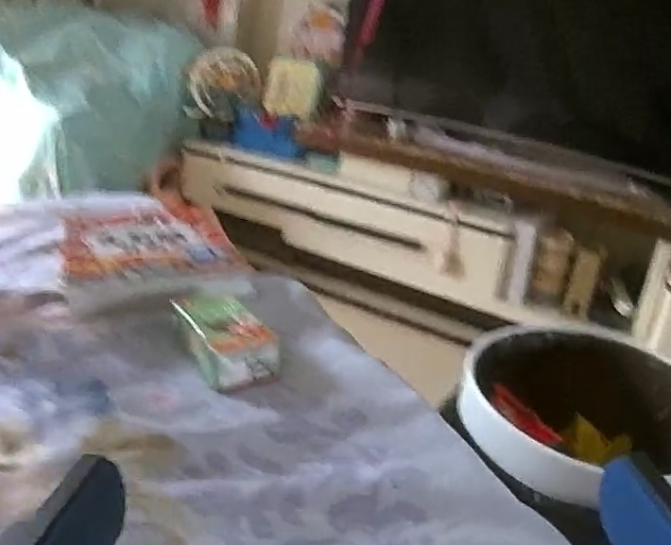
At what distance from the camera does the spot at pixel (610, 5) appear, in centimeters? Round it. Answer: 130 cm
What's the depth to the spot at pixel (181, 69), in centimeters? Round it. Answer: 179 cm
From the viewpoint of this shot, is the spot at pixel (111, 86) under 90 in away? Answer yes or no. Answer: yes
